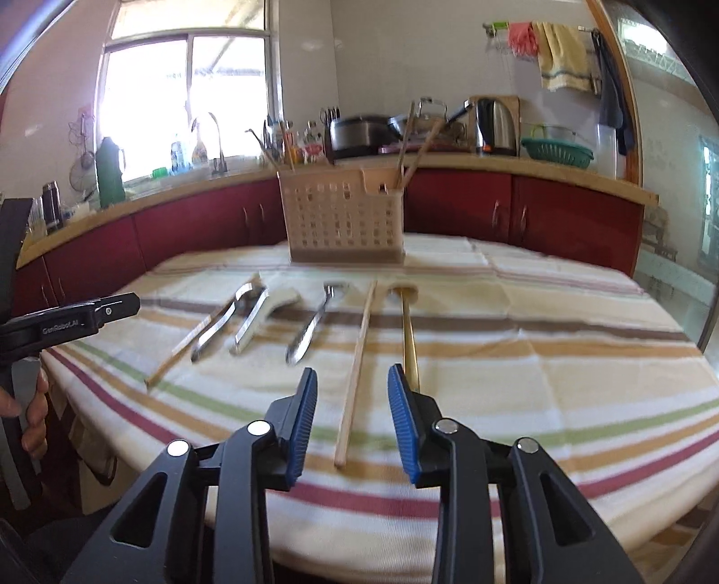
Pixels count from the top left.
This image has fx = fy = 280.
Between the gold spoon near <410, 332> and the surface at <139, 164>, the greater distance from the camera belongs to the surface at <139, 164>.
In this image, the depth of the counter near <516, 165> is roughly 54 cm.
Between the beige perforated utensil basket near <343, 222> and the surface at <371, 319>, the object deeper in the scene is the beige perforated utensil basket near <343, 222>.
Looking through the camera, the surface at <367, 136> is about 106 cm away.
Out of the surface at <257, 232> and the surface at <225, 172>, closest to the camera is the surface at <257, 232>.
